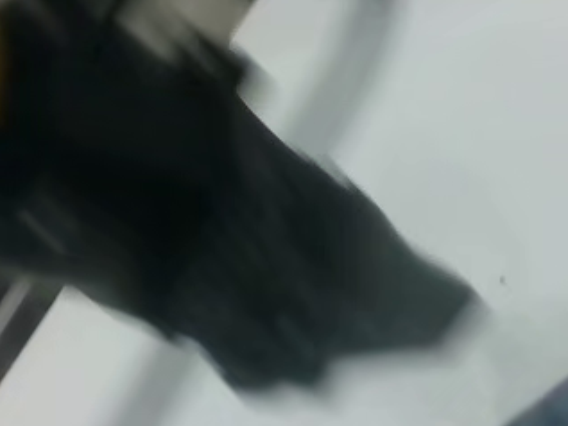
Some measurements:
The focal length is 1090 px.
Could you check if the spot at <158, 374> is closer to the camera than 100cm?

Yep.

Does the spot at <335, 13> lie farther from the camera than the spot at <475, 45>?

Yep.

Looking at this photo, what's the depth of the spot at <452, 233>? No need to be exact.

48cm.

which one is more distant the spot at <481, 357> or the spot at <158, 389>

The spot at <158, 389>.

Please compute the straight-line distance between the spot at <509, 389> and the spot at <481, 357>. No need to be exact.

2cm.

